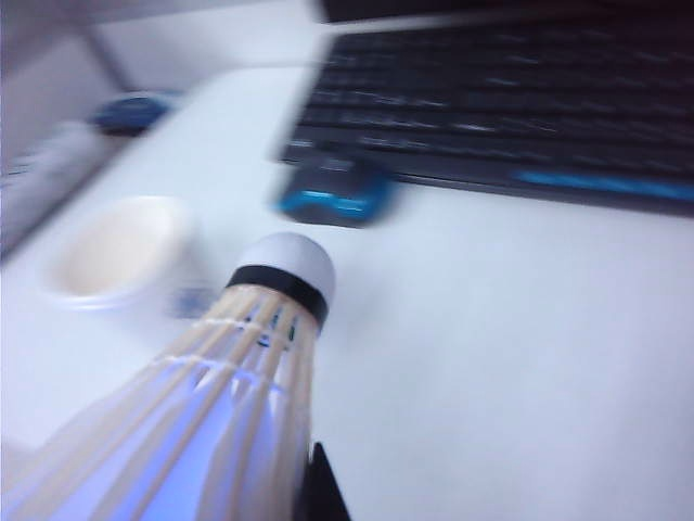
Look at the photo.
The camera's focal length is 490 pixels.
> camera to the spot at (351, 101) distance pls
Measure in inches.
The camera is separated from the spot at (351, 101) by 16.4 inches.
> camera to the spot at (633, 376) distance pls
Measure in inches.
The camera is separated from the spot at (633, 376) by 9.0 inches.
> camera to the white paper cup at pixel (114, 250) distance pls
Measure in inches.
The camera is separated from the white paper cup at pixel (114, 250) by 10.7 inches.
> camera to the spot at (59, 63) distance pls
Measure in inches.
The camera is separated from the spot at (59, 63) by 26.9 inches.
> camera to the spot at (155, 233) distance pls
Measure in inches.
The camera is separated from the spot at (155, 233) by 10.5 inches.
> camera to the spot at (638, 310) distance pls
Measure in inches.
The camera is separated from the spot at (638, 310) by 9.8 inches.
